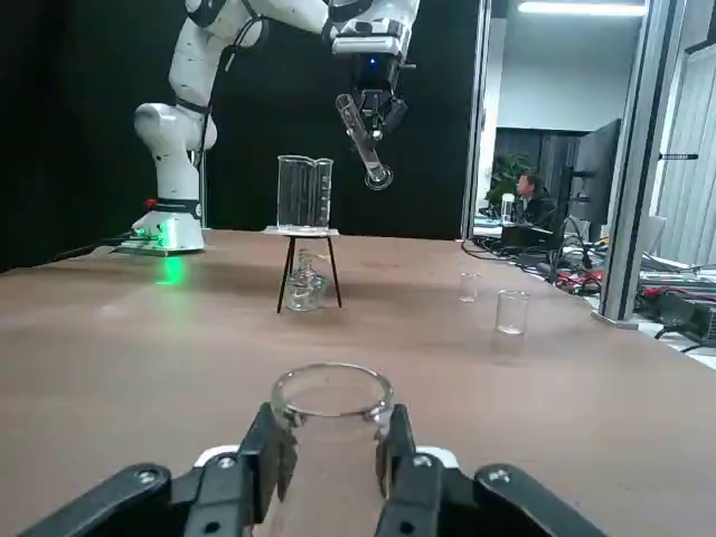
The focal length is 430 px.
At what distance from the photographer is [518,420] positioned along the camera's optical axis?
404mm

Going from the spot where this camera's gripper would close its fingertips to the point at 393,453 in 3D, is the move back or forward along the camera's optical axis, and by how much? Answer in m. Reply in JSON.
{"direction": "back", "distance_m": 0.041}

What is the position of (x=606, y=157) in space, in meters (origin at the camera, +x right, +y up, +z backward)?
(0.823, 0.377, -1.431)

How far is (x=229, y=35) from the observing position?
3.367ft

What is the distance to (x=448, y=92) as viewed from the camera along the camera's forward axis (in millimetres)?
1755

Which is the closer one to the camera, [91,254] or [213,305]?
[213,305]

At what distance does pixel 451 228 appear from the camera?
1.89 m

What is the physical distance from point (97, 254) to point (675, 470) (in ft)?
4.10

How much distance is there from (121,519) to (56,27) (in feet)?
4.17

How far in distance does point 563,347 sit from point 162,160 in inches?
41.84

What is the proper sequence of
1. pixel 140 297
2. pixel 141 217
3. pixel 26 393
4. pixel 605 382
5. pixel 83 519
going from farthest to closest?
pixel 141 217 > pixel 140 297 > pixel 605 382 > pixel 26 393 > pixel 83 519

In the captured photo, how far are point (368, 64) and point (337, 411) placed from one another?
0.69 m

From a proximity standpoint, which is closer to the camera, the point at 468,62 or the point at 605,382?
the point at 605,382

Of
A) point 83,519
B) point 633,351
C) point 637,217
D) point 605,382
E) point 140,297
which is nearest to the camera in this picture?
point 83,519

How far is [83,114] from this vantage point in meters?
1.09

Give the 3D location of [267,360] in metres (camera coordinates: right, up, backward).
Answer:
(-0.108, -0.106, -0.509)

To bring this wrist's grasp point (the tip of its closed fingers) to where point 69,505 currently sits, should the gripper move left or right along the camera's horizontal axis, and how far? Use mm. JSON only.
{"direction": "left", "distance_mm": 53}

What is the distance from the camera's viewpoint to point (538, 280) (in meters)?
1.11

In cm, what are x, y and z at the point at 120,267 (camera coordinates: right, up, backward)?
(-54.3, 0.5, -97.8)

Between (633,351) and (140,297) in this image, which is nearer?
(633,351)

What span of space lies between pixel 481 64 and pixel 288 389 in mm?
1886

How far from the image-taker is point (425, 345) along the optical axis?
594mm

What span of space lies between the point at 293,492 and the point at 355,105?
2.353ft

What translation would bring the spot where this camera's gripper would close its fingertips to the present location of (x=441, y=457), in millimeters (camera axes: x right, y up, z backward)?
(37, -11, 5)

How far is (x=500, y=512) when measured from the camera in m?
0.09

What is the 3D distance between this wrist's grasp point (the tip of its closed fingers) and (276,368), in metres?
0.35

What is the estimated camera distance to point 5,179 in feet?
2.85
